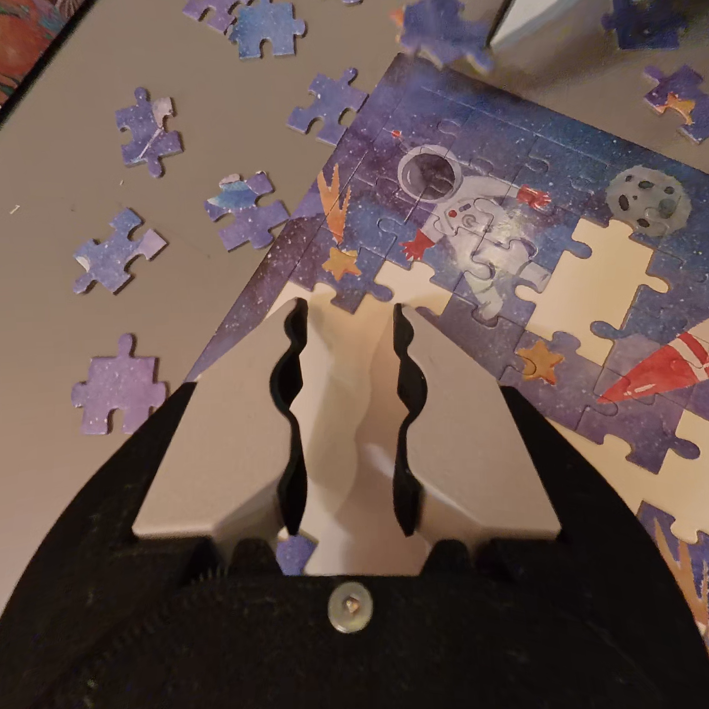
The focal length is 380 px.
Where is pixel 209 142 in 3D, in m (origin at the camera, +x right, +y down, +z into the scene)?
(-0.067, -0.099, 0.176)

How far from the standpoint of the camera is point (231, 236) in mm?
165

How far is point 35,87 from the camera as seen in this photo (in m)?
0.19

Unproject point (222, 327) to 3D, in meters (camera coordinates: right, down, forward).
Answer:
(-0.054, -0.012, 0.158)

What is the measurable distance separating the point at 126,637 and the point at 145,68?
235 millimetres

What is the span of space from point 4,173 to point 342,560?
228 millimetres

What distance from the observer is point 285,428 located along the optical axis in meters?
0.08

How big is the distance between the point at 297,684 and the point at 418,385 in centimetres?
6.7

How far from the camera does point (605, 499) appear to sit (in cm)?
6.9

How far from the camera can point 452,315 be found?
0.503 ft

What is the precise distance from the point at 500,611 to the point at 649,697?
0.054 feet

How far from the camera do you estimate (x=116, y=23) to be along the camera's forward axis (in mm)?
191

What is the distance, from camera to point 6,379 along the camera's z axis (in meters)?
0.16

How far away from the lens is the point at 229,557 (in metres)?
0.07

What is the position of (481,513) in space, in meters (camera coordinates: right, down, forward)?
(0.022, 0.027, 0.066)

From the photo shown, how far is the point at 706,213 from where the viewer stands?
155 mm
